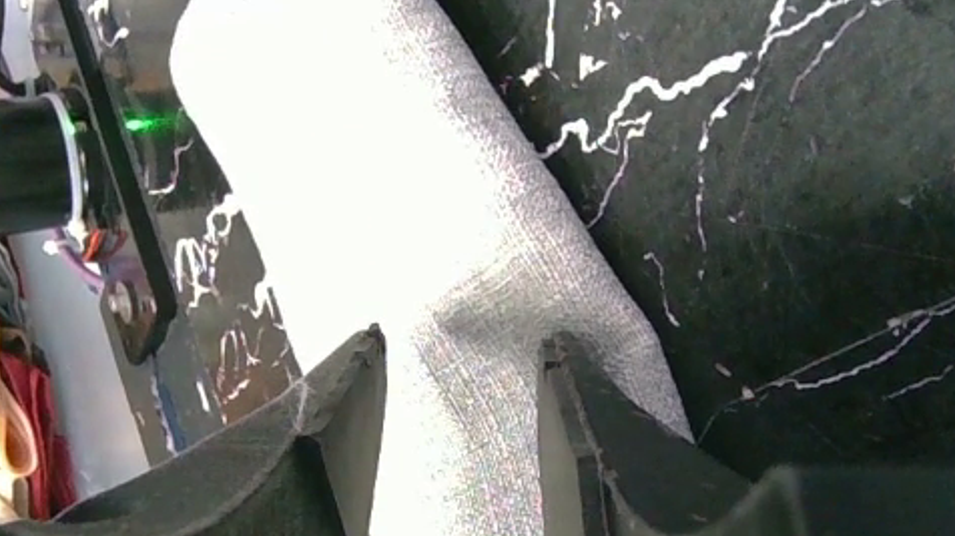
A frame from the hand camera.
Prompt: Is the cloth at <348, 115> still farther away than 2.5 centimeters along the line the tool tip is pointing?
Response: Yep

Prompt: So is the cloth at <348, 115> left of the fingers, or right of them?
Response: Should be left.

